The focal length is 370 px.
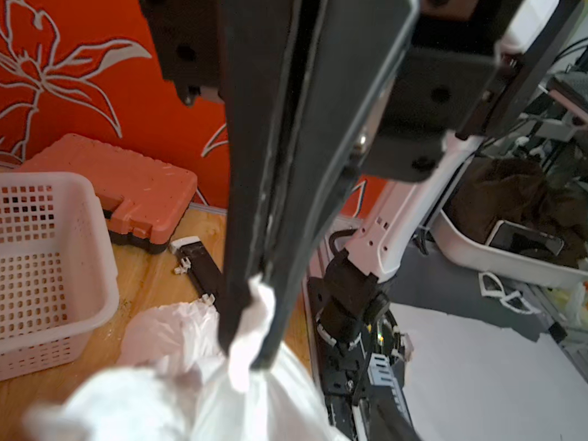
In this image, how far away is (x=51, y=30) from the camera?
58.7 cm

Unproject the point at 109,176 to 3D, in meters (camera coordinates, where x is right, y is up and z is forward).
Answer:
(-0.321, 0.072, 0.617)

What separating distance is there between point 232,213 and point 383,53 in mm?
49

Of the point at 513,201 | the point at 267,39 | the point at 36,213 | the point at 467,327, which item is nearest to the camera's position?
the point at 267,39

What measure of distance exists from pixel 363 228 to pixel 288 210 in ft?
1.39

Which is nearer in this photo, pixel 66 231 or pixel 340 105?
pixel 340 105

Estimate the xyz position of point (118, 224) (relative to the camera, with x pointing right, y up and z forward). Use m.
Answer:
(-0.273, -0.005, 0.554)

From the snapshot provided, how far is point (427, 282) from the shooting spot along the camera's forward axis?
0.77 meters

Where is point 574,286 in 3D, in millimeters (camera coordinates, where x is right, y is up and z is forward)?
(599, -130, 875)

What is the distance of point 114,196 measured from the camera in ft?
1.91

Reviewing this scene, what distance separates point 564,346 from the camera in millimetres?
763

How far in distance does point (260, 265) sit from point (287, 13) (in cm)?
5.6

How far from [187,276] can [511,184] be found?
26.46 inches

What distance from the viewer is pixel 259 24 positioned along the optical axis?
3.35 inches

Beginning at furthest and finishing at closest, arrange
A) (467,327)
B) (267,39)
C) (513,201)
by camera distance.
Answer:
(513,201)
(467,327)
(267,39)

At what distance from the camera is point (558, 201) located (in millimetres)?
825

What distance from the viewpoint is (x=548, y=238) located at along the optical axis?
2.727 ft

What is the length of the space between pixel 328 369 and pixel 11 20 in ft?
2.39

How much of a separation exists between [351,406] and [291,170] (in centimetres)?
49.2

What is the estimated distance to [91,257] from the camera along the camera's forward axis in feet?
1.46

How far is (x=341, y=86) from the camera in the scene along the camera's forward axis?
0.09 meters

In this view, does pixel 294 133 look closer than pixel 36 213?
Yes

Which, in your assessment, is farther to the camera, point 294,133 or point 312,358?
point 312,358
